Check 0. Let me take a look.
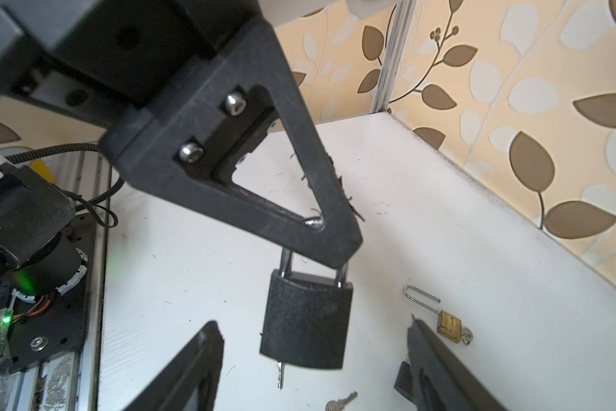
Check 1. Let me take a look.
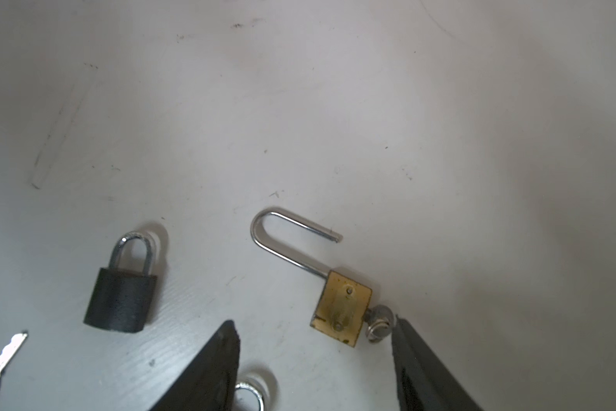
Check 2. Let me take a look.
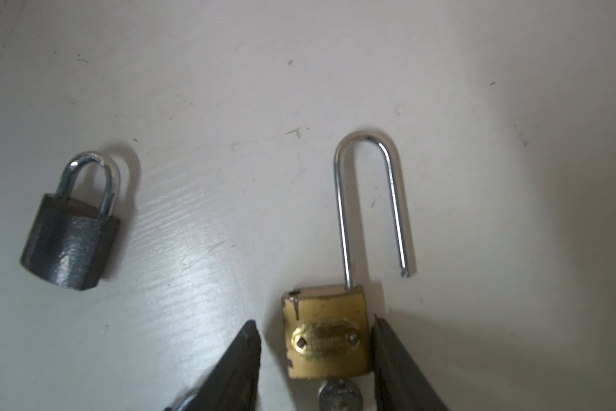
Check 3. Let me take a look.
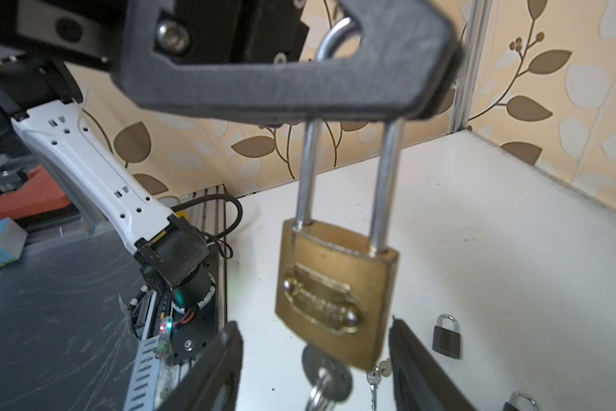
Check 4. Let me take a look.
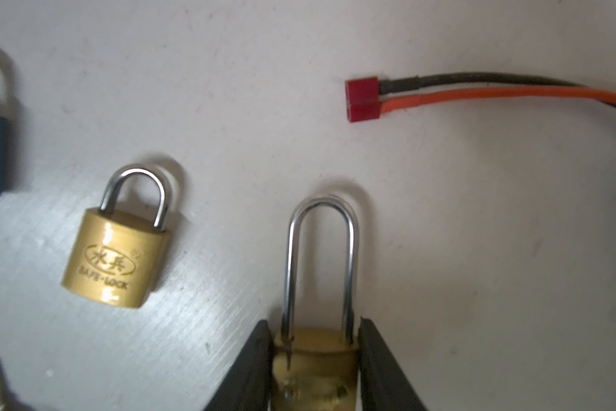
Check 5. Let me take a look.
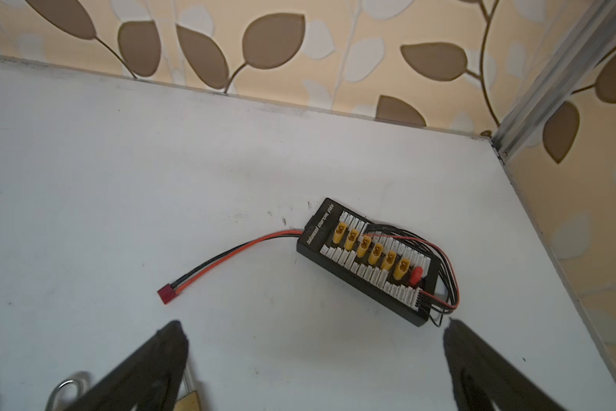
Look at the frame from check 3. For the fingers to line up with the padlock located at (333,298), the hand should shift 0.2 inches right.
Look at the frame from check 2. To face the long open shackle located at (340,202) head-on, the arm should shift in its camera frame up.
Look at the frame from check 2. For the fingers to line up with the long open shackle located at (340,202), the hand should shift 0.4 inches right.
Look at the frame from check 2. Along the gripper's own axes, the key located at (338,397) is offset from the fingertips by 0.4 inches right, 0.8 inches down and 0.4 inches back.
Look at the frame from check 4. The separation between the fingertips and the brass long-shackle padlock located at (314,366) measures 0.4 inches.
